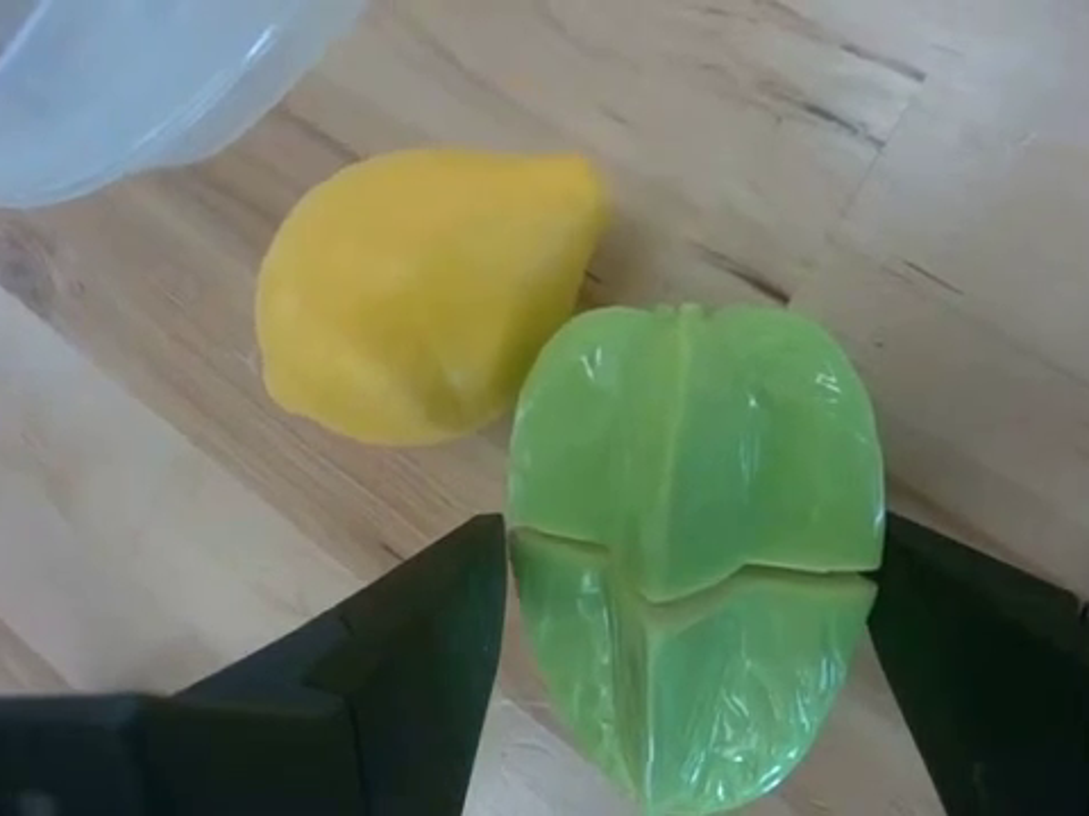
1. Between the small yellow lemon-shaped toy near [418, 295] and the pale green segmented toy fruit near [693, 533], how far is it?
Estimated: 1.9 inches.
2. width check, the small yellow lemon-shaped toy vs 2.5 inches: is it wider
no
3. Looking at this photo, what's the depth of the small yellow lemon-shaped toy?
Roughly 3.9 inches from the viewpoint.
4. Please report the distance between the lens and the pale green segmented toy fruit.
The pale green segmented toy fruit sits about 3.4 inches away.
